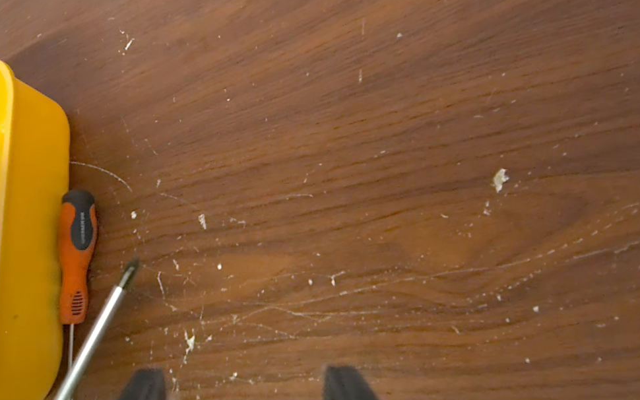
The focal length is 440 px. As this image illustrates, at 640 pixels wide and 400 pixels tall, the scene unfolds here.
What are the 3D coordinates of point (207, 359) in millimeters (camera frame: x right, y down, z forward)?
(-67, 86, 263)

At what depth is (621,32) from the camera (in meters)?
0.234

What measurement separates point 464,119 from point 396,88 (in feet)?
0.124

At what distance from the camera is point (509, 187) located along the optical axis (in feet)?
0.774

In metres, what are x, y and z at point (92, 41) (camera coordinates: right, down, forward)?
(-0.202, -0.132, 0.351)

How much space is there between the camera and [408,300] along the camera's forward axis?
0.239m

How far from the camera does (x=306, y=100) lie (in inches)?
10.86

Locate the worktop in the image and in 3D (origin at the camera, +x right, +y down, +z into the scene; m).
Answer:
(462,86), at (0.072, -0.057, 0.251)

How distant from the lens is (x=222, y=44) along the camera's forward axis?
30.4cm

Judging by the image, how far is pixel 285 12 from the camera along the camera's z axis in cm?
29.3

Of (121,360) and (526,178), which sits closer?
(526,178)

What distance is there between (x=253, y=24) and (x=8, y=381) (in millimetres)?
263

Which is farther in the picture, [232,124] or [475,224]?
[232,124]

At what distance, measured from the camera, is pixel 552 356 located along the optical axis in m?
0.220

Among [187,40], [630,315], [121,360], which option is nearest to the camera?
[630,315]

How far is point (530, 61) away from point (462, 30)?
36 mm

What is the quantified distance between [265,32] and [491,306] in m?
0.198

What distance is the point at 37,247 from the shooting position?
0.274 m
